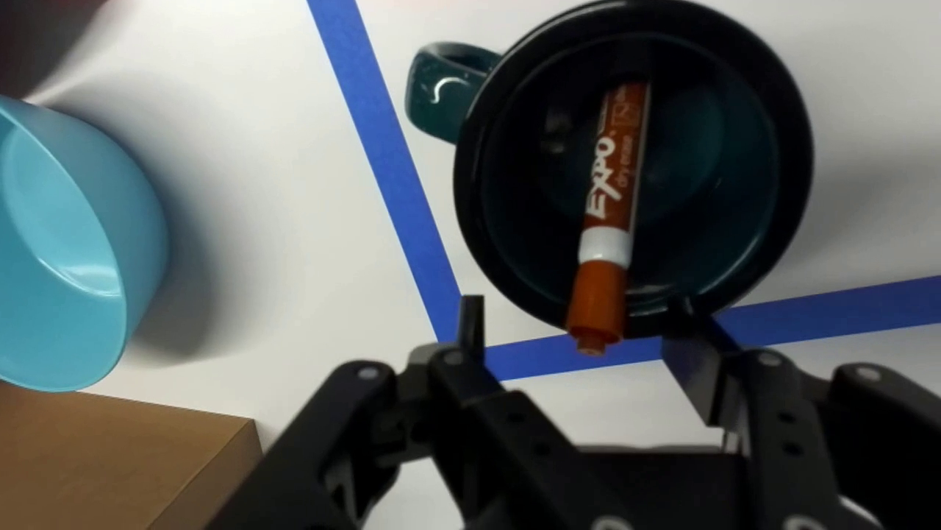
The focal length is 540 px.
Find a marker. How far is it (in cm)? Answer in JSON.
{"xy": [617, 170], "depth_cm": 18.2}
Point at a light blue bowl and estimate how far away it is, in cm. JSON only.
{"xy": [133, 244], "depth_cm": 27.6}
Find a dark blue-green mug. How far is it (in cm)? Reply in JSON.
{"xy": [795, 140], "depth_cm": 14.4}
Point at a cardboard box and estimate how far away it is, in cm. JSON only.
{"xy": [109, 472], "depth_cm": 33.6}
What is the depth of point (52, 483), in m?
0.329
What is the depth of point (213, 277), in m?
0.334
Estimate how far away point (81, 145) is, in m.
0.269
